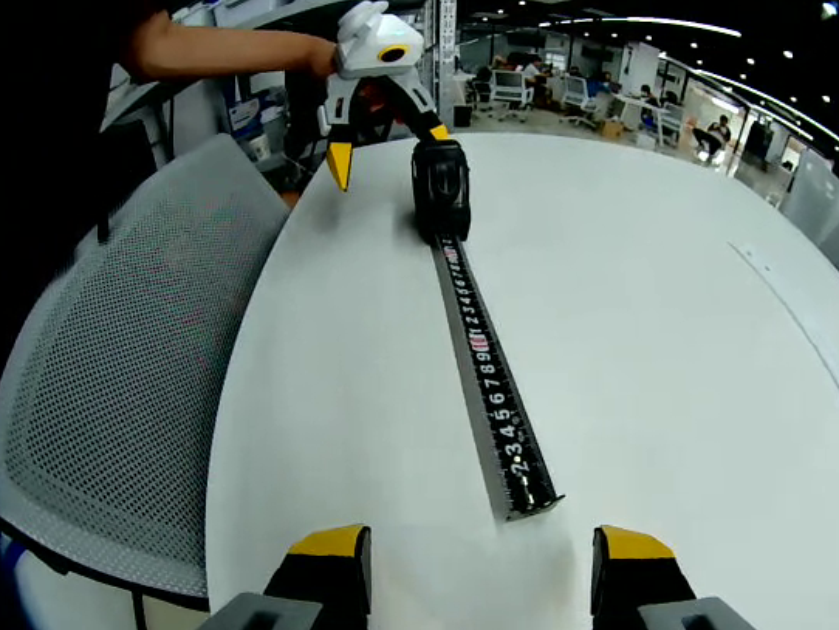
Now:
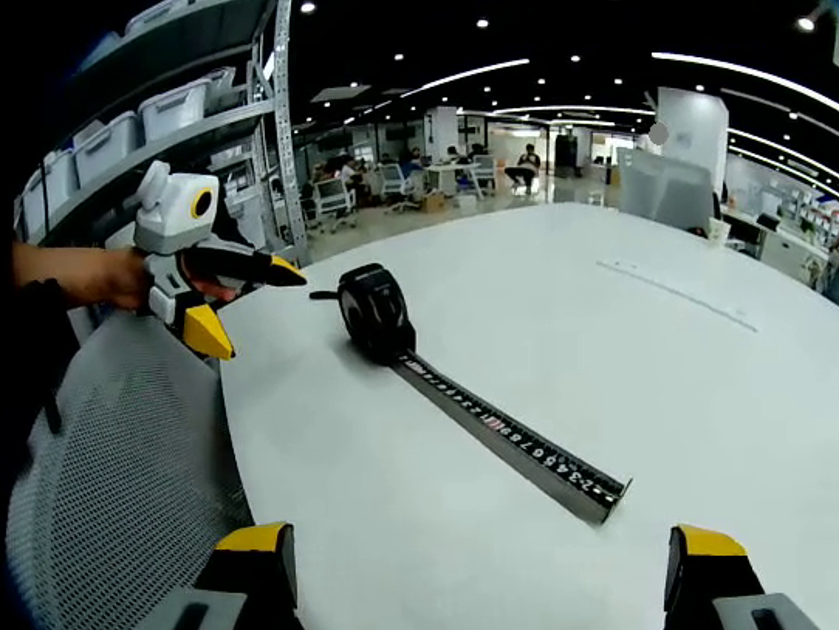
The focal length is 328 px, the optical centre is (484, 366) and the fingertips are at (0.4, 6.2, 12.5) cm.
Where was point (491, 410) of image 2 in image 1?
[487, 328]
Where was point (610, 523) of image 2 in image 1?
[514, 527]
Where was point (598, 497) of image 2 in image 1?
[517, 491]
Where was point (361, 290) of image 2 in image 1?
[425, 160]
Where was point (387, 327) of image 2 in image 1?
[438, 205]
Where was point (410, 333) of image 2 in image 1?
[465, 220]
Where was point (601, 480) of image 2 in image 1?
[537, 472]
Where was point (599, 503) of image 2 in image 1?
[512, 500]
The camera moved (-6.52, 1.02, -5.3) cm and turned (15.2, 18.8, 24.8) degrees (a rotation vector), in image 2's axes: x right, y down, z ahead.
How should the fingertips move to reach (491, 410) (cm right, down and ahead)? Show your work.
Match in image 1: (487, 328)
Lens distortion: small
Without the rotation = (487, 328) rotated by (-15.2, -18.8, -24.8) degrees = (380, 441)
Shift in x = 380 - 491 = -111 px
Pixels from centre = 380 - 484 = -104 px
Depth = (focal length × move right - pixels from centre × move ahead) / shift = (328 × (-6.52) - (-104) × (-5.3)) / (-111) = (-2138.56 - 551.2) / (-111) = -2689.76 / (-111) = 24.2 cm
Right of the camera = (x - centre x) × depth / focal length = (491 - 484) × 24.2 / 328 = 0.5 cm
Down from the camera = (y - centre y) × depth / focal length = (410 - 366) × 24.2 / 328 = 3.2 cm
From the fingertips = (right, down, depth) - fingertips = (0.5, 3.2, 24.2) - (0.4, 6.2, 12.5) = (0.1, -3.0, 11.7) cm
If I closed now, would that point be between the fingertips? no
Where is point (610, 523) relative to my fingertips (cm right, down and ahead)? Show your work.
Match in image 1: (514, 527)
Lens distortion: too large to triangulate
Estimated depth ≈ 17.5 cm
Right of the camera ≈ 7.8 cm
Down from the camera ≈ 9.7 cm
From the fingertips = (right, down, depth) - fingertips = (7.8, 9.7, 17.5) - (0.4, 6.2, 12.5) = (7.4, 3.5, 5.0) cm
If I closed now, would that point be between the fingertips? no
